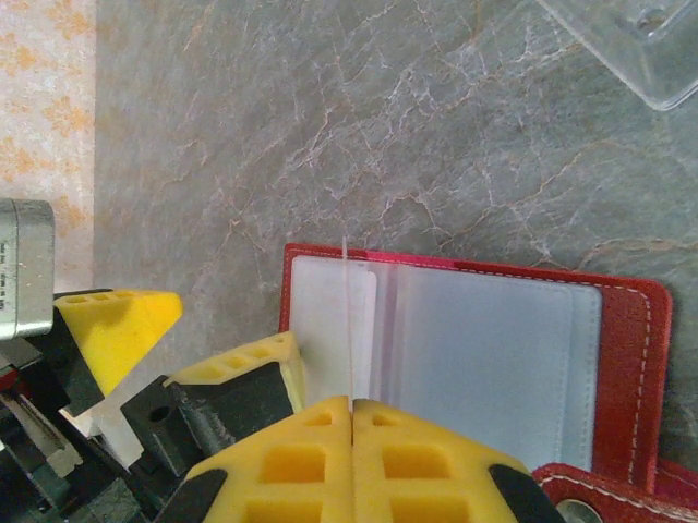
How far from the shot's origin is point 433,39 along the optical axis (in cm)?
14.9

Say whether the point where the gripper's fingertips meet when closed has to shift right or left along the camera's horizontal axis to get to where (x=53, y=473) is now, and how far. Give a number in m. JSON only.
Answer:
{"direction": "left", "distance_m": 0.087}

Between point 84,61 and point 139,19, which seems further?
point 84,61

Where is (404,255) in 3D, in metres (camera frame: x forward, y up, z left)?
(0.158, 0.001, -0.019)

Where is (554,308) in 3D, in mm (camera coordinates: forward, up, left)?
(113, -14, -54)

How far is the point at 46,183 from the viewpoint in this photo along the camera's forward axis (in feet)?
1.937

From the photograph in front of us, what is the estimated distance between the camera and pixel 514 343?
12.3 centimetres

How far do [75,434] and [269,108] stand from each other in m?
0.175

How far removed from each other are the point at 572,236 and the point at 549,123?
0.107 feet

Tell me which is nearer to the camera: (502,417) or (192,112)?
(502,417)

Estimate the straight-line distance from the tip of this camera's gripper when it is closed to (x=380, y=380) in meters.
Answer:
0.075

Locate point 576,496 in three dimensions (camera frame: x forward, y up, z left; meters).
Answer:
(0.101, -0.057, -0.053)

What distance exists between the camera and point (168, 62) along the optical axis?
364mm

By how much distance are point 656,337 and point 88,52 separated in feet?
2.530

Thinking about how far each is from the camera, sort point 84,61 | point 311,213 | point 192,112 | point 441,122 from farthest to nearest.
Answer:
point 84,61, point 192,112, point 311,213, point 441,122

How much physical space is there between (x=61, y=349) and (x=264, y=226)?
11.5 cm

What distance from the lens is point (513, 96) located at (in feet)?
0.415

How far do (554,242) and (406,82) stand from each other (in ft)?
0.270

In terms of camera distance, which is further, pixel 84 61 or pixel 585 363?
pixel 84 61

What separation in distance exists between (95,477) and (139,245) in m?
0.331

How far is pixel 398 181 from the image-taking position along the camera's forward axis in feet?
0.528

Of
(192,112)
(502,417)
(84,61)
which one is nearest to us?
(502,417)

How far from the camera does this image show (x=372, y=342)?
6.53 inches

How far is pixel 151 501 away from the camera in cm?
13.5

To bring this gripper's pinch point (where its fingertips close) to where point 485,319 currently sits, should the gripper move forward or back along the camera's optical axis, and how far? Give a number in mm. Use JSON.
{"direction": "forward", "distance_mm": 38}

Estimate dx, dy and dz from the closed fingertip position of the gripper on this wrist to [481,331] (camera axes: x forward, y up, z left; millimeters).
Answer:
(40, 12, -40)

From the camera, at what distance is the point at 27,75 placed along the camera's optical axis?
0.577 meters
